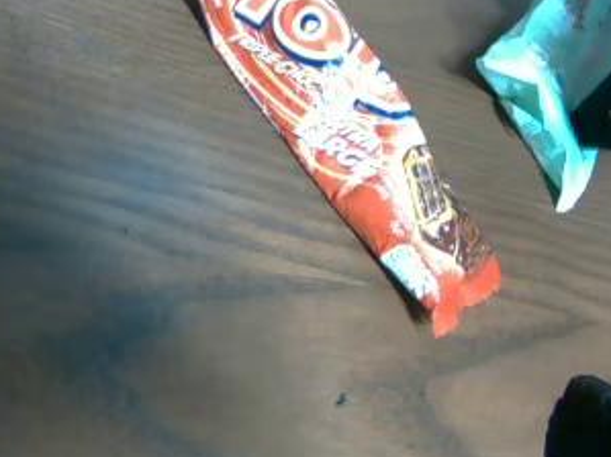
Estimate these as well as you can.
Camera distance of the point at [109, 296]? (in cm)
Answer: 19.2
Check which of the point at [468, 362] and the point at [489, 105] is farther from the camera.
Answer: point at [489, 105]
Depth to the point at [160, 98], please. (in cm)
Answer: 22.4
